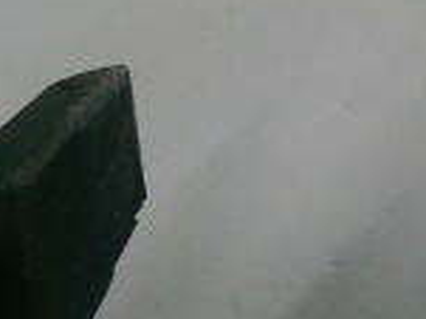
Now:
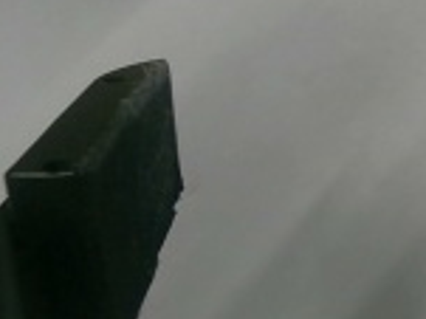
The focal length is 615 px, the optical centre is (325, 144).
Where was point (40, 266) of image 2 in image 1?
on the gripper
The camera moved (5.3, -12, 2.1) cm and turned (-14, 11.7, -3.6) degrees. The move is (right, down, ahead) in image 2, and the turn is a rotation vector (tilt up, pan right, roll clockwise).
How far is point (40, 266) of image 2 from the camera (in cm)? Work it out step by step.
Match in image 1: it moves with the camera, so can't triangulate
Estimated depth ≈ 7.6 cm
